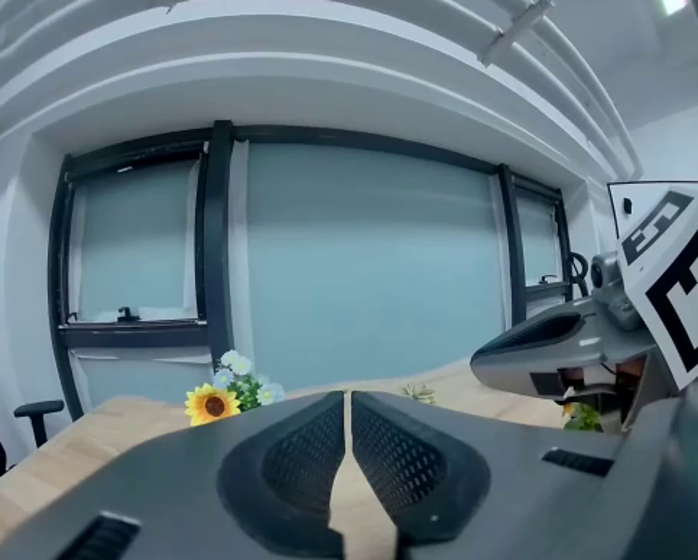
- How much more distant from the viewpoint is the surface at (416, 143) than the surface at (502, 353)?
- ~91.6 cm.
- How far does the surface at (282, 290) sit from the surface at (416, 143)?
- ~103.3 cm.
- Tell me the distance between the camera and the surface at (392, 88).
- ~68.5 cm.
